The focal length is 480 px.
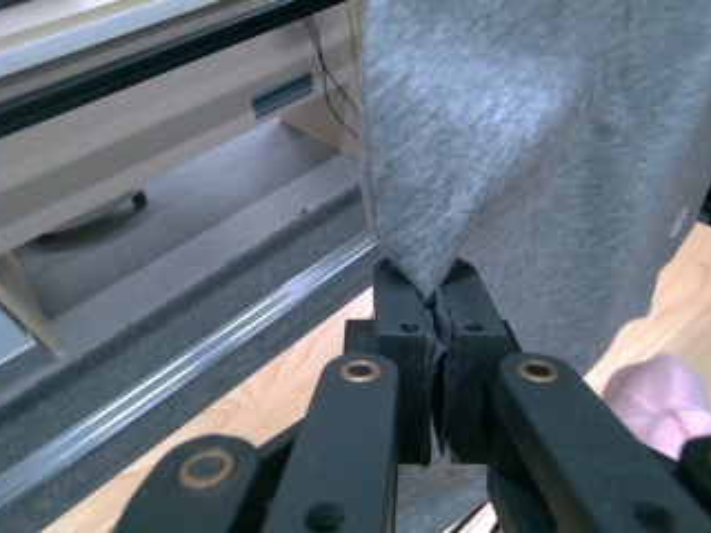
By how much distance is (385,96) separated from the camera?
0.09 meters

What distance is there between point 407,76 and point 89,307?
155.6 centimetres

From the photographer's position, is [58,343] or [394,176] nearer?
[394,176]

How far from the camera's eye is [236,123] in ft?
4.50

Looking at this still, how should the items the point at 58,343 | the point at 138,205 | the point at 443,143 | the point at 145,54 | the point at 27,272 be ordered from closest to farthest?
1. the point at 443,143
2. the point at 145,54
3. the point at 58,343
4. the point at 27,272
5. the point at 138,205

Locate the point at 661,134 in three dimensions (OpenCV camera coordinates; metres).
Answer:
(0.092, -0.040, 0.140)

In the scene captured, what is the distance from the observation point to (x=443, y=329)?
87mm

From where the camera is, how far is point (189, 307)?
1367 mm

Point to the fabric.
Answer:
[554,143]

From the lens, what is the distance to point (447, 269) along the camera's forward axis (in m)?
0.10

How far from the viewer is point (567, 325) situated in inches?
6.67

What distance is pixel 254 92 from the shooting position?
1363mm

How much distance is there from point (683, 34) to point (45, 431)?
139.5 cm

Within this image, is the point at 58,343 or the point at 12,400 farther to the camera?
the point at 58,343

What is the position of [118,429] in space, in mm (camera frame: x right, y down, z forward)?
(-552, 382, 1137)

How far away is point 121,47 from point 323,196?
0.76 metres

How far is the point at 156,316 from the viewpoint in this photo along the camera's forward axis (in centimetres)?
135.8

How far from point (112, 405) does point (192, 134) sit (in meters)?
0.72
